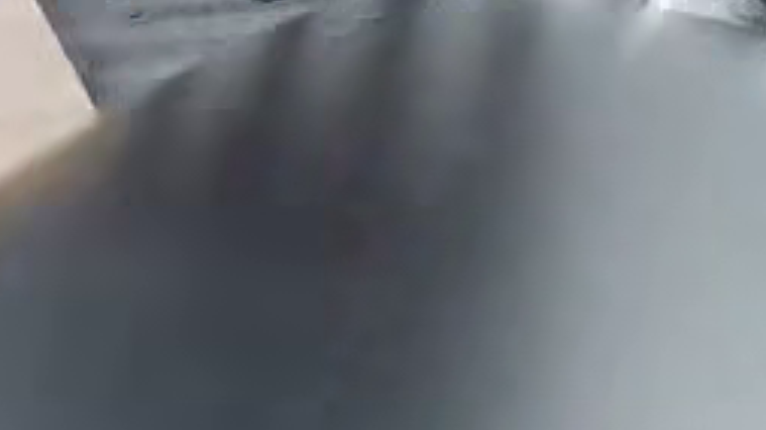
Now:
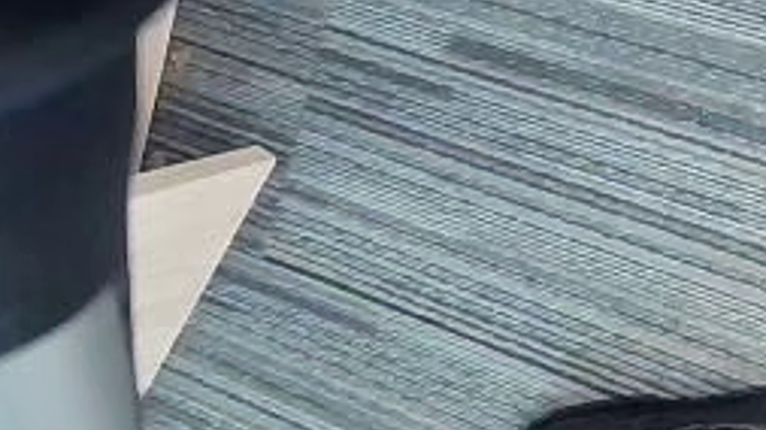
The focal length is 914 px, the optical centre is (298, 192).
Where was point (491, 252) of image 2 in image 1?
hidden
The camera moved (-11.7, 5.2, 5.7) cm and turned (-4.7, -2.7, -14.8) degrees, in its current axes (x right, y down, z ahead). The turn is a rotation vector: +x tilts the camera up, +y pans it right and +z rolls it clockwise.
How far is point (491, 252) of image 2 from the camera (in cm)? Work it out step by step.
Same point in image 1: hidden, so can't triangulate
Depth ~ 63.3 cm
